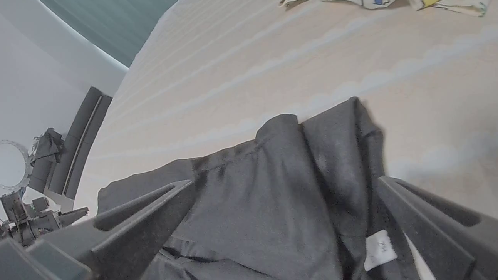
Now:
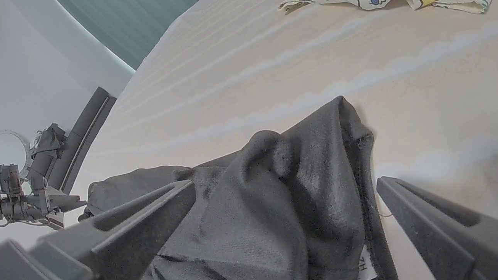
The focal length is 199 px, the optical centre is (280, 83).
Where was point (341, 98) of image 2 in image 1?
[355, 99]
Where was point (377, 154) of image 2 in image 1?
[388, 149]
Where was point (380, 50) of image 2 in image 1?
[386, 51]
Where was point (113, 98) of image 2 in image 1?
[108, 98]
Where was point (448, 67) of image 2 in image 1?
[449, 69]
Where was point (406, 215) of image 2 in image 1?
on the gripper
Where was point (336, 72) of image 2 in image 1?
[345, 72]
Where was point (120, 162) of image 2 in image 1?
[127, 166]
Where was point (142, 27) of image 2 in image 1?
[131, 23]
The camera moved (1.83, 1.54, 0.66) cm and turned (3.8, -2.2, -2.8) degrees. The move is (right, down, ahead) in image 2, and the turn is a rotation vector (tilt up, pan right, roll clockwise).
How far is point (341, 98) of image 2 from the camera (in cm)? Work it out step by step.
Match in image 1: (355, 99)
Lens distortion: small
Corrected for the turn = (355, 99) rotated by (-3.8, 2.2, 2.8) degrees = (363, 117)
Shift in x = 363 - 341 = 22 px
Pixels from centre = 363 - 280 = 83 px
Depth = (focal length * move right - pixels from centre * move ahead) / shift = (199 * 1.83 - 83 * 0.66) / 22 = (364.17 - 54.78) / 22 = 309.39 / 22 = 14.1 cm
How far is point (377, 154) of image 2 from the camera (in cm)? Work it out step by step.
Match in image 1: (388, 149)
Lens distortion: too large to triangulate
Depth ≈ 11.7 cm
